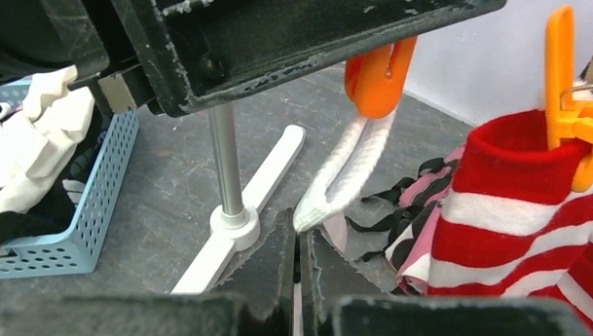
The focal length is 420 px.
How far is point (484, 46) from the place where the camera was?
602mm

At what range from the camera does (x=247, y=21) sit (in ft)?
0.363

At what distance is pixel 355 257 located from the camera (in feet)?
1.591

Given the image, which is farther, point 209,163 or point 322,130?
point 322,130

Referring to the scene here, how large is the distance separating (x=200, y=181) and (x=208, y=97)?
478mm

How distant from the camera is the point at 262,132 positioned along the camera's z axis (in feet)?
2.126

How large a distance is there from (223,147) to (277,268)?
0.328 meters

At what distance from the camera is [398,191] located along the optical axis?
21.39 inches

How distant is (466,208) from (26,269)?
482 mm

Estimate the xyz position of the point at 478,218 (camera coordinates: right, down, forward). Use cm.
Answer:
(6.4, 1.8, 14.6)

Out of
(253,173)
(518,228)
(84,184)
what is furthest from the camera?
(253,173)

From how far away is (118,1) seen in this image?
0.100 m

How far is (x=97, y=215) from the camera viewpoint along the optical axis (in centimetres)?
48.9

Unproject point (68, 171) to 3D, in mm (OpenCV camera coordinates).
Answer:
(-259, 5, 481)

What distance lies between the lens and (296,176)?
22.86 inches

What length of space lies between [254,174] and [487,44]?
1.248ft

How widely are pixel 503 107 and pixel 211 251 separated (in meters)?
0.475

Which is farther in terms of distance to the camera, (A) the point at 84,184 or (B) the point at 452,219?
(A) the point at 84,184

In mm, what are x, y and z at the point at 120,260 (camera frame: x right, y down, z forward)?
(-205, 108, 490)

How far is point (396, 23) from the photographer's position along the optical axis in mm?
109

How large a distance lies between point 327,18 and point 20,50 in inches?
3.64

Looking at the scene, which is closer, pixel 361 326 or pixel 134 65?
pixel 361 326

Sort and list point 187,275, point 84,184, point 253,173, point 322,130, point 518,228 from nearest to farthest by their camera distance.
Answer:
point 518,228, point 187,275, point 84,184, point 253,173, point 322,130
